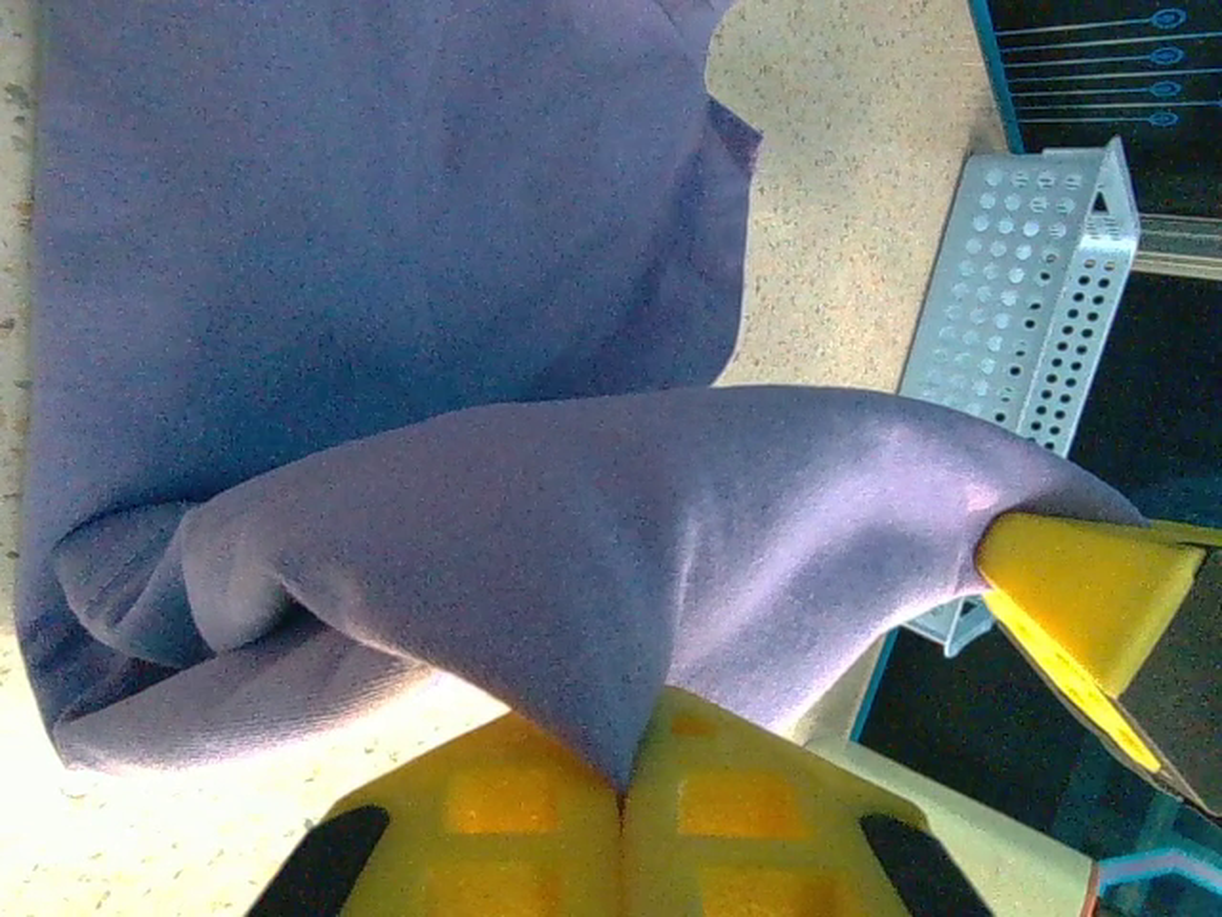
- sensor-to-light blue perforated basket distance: 46 cm
